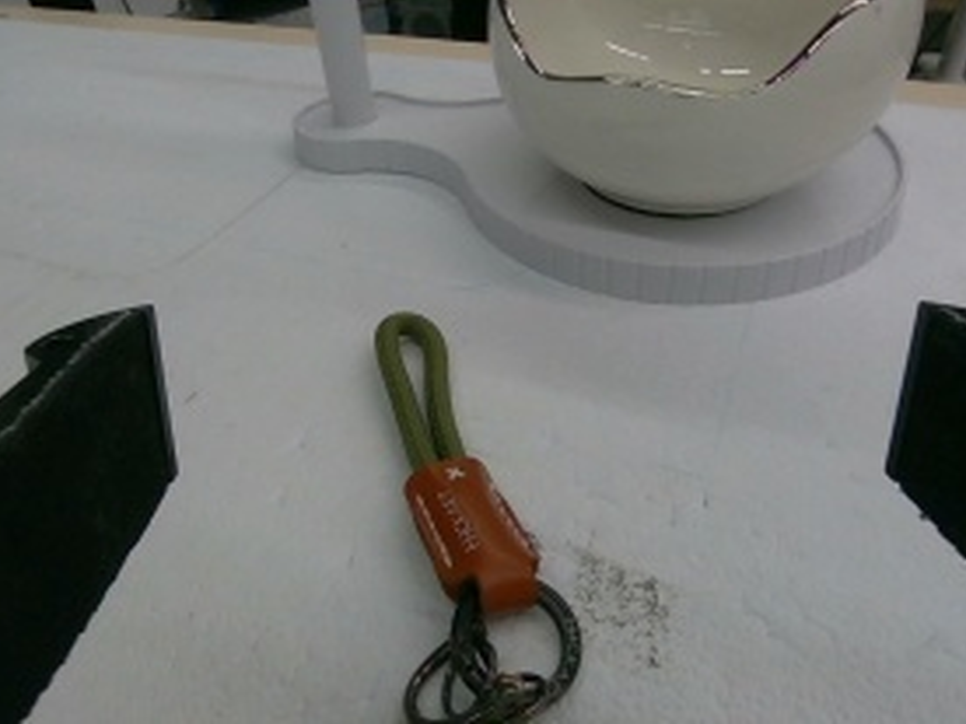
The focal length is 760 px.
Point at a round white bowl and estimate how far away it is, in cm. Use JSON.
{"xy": [708, 5], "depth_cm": 29.2}
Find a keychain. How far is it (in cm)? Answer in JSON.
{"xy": [477, 540], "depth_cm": 16.5}
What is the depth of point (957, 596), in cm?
16.1
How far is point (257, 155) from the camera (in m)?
0.362
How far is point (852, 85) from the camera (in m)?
0.214
